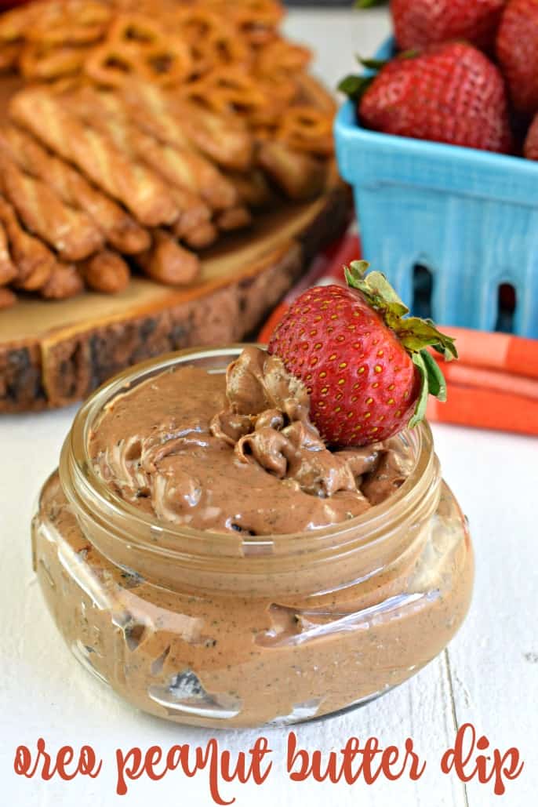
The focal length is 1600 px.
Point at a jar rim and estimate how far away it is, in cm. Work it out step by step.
Location: (198, 539)
Endpoints: (63, 452), (412, 507)
Apparent span = √((412 - 63)² + (507 - 452)²) = 353 px
Real span ≈ 7.5 cm
Depth = focal length · real span / apparent span = 1600 · 7.5 / 353 = 34.0 cm
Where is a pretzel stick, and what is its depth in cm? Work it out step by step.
Location: (154, 150)
Endpoints: (73, 93), (235, 203)
Apparent span = √((235 - 73)² + (203 - 93)²) = 196 px
Real span ≈ 6.4 cm
Depth = focal length · real span / apparent span = 1600 · 6.4 / 196 = 52.2 cm
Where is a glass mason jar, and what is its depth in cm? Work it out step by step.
Location: (249, 590)
Endpoints: (35, 568), (464, 610)
Apparent span = √((464 - 35)² + (610 - 568)²) = 431 px
Real span ≈ 9.2 cm
Depth = focal length · real span / apparent span = 1600 · 9.2 / 431 = 34.2 cm
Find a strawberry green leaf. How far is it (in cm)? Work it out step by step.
Location: (406, 332)
Endpoints: (360, 260), (445, 399)
Apparent span = √((445 - 360)² + (399 - 260)²) = 163 px
Real span ≈ 3.6 cm
Depth = focal length · real span / apparent span = 1600 · 3.6 / 163 = 35.3 cm
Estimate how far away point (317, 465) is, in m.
0.342
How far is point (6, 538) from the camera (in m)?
0.422
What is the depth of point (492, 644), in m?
0.388
